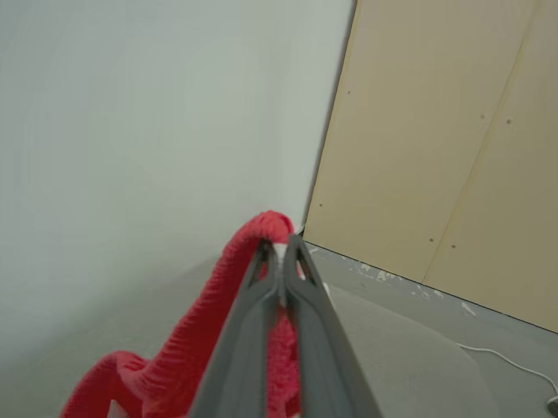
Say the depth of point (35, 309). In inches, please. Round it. 15in
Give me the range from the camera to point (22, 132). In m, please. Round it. 0.31m
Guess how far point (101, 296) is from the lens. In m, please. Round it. 0.48m
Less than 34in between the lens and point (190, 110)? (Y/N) Y
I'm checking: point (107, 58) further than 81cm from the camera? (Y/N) N
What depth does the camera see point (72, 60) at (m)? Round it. 0.34m
